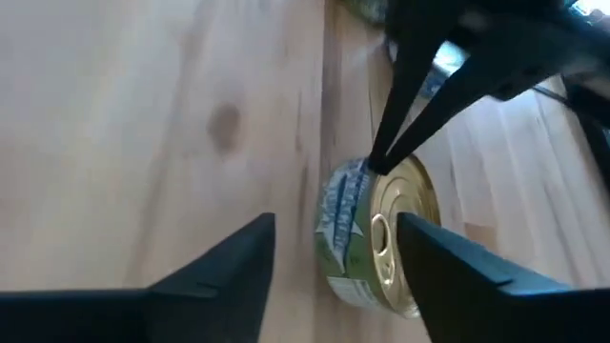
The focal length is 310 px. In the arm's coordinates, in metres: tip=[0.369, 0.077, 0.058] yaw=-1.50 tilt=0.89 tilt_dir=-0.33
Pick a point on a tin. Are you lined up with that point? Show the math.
Tin: pixel (376, 242)
Where the gripper would land if it went straight down: (272, 257)
Error right in the picture ≈ 0.029 m
Error up in the picture ≈ 0.000 m
Picture right, in the arm's axes = (cos(yaw), sin(yaw)) = (cos(-1.50), sin(-1.50)) = (0.071, -0.997)
Picture up, in the arm's axes = (-sin(yaw), cos(yaw)) = (0.997, 0.071)
Move = error right × picture right + error up × picture up = 0.029 × (0.071, -0.997) + 0.000 × (0.997, 0.071) = (0.002, -0.029) m
Target = tip + move = (0.369, 0.077) + (0.002, -0.029) = (0.371, 0.048) m
Length of the move = √(0.002² + (-0.029)²) = 0.029 m
Lined up (within 0.02 m)? 0.029 ≥ 0.02, so no
